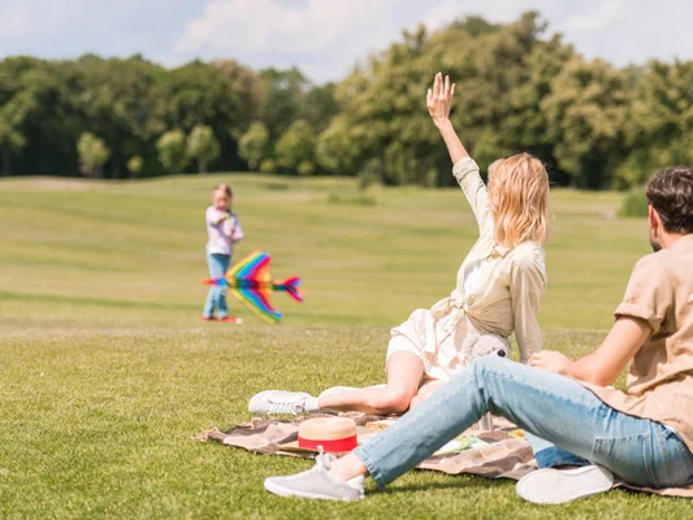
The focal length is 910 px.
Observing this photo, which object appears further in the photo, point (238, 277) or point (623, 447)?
point (238, 277)

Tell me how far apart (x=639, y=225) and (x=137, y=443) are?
4205cm

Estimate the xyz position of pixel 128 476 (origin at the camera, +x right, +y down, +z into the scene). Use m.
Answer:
(-1.16, 1.15, 4.87)

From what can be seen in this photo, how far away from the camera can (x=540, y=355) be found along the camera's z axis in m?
4.40

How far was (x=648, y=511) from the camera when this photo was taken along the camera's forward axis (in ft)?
13.8

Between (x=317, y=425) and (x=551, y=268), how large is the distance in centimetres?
2563

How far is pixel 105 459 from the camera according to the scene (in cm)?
524

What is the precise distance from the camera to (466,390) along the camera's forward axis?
4197mm

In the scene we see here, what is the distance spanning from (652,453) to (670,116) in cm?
7570

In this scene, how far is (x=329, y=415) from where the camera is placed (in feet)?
20.6

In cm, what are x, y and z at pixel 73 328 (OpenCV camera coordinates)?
(-385, 96, 1291)

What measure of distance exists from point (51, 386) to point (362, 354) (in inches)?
122

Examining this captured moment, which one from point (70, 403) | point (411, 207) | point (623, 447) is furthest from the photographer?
point (411, 207)

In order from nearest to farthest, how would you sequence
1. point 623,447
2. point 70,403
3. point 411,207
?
point 623,447, point 70,403, point 411,207

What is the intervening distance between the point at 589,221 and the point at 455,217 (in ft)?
23.5

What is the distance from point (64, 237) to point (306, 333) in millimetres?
24419

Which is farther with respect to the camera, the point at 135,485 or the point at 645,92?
the point at 645,92

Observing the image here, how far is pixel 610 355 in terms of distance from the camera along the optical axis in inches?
159

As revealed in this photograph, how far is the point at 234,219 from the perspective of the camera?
15.3m

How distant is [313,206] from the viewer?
49.9 metres

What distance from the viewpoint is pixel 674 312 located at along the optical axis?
13.2 feet

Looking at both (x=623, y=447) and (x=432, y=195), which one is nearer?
(x=623, y=447)

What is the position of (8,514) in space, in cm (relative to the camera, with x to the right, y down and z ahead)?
(-157, 118, 428)
